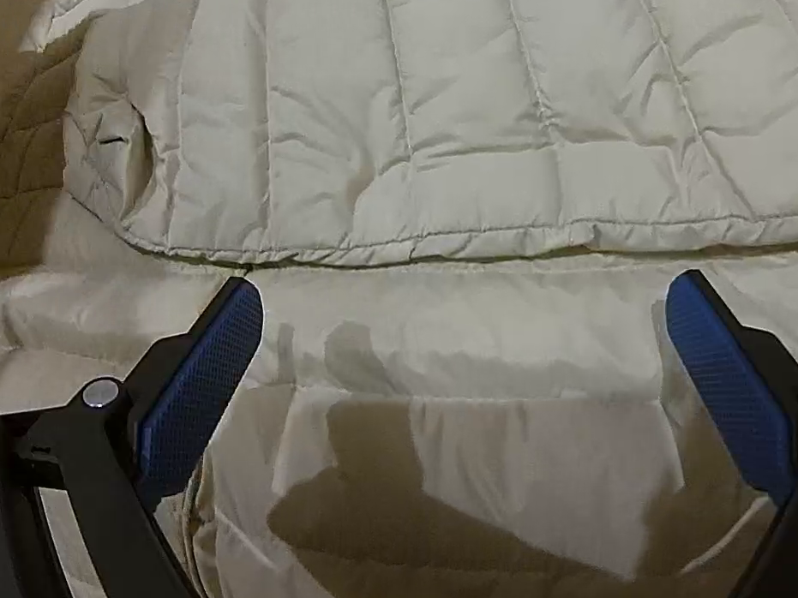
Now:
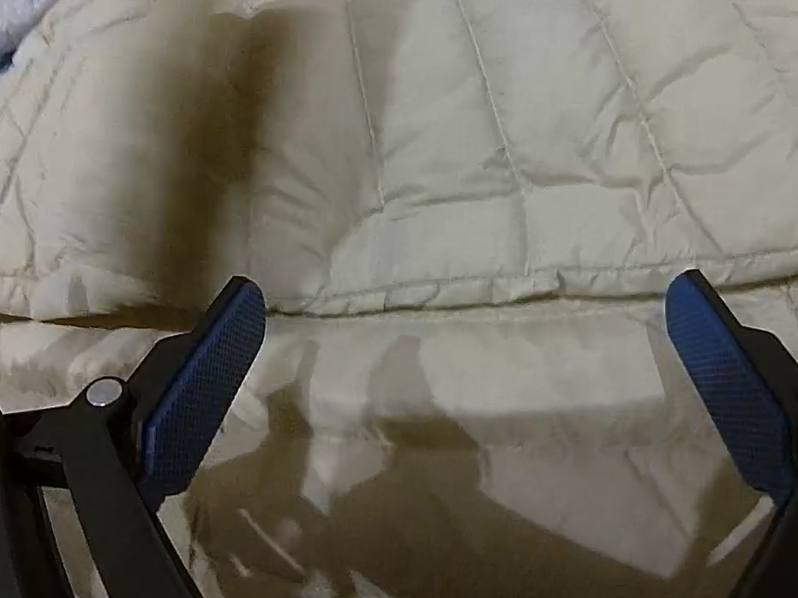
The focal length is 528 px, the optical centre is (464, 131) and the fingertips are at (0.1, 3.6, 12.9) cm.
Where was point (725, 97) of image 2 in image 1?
[756, 64]
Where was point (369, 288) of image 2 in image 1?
[394, 237]
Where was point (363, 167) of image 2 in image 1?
[390, 115]
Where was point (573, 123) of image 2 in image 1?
[607, 81]
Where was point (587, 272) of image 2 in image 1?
[623, 225]
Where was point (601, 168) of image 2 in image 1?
[635, 125]
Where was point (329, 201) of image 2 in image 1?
[353, 149]
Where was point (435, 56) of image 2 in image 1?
[468, 10]
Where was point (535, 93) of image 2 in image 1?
[569, 50]
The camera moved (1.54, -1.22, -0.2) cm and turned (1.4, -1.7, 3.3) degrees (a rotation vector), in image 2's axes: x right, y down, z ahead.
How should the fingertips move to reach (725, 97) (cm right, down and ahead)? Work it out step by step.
Same point in image 1: (756, 64)
Lens distortion: too large to triangulate
Depth by eye ≈ 14.5 cm
Right of the camera ≈ 7.8 cm
Down from the camera ≈ -1.0 cm
Offset = (right, down, depth) − fingertips = (7.8, -1.0, 14.5) − (0.1, 3.6, 12.9) = (7.7, -4.6, 1.6) cm
If I closed now, would that point be between the fingertips? no
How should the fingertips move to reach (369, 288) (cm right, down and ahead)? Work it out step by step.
Same point in image 1: (394, 237)
Lens distortion: too large to triangulate
Depth by eye ≈ 15.8 cm
Right of the camera ≈ -3.0 cm
Down from the camera ≈ 4.9 cm
Offset = (right, down, depth) − fingertips = (-3.0, 4.9, 15.8) − (0.1, 3.6, 12.9) = (-3.1, 1.3, 2.9) cm
If I closed now, would that point be between the fingertips? no
